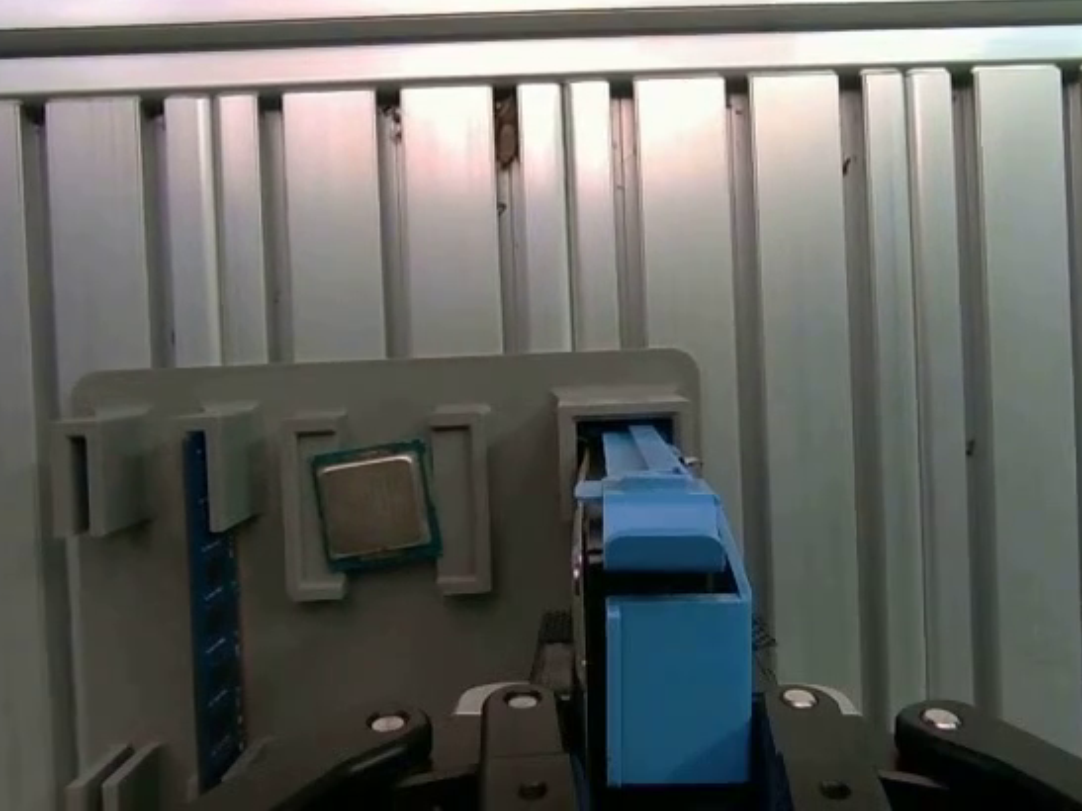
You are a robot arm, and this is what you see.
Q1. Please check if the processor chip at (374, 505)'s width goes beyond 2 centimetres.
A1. yes

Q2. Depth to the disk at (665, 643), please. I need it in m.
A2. It's roughly 0.110 metres from the lens.

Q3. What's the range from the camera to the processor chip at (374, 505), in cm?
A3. Approximately 24.7 centimetres.

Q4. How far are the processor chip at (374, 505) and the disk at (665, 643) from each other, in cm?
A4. That's roughly 15.9 centimetres.

